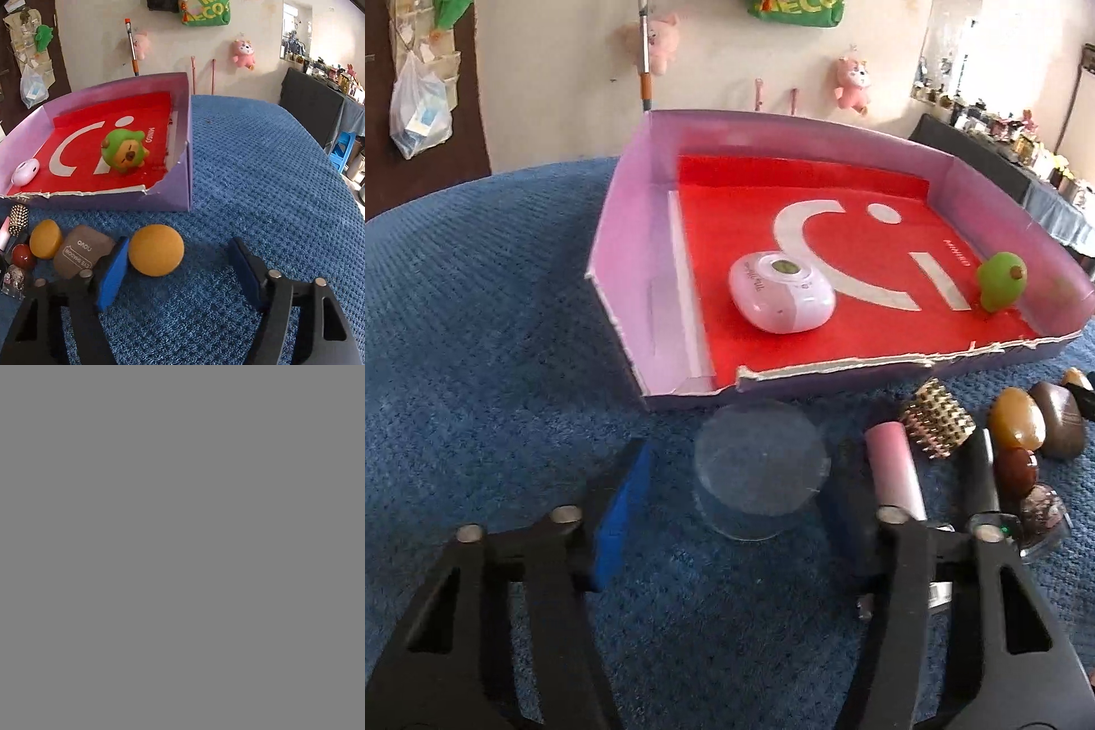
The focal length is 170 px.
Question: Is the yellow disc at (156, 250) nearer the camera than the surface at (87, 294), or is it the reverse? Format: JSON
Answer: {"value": "surface at (87, 294)"}

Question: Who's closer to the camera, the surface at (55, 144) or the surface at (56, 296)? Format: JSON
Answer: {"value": "surface at (56, 296)"}

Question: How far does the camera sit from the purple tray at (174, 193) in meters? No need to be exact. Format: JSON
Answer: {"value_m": 0.12}

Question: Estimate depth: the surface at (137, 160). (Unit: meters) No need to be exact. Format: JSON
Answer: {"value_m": 0.16}

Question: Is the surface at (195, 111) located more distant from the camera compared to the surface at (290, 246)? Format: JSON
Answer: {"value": true}

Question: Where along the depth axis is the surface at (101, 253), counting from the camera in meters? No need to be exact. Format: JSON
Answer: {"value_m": 0.10}

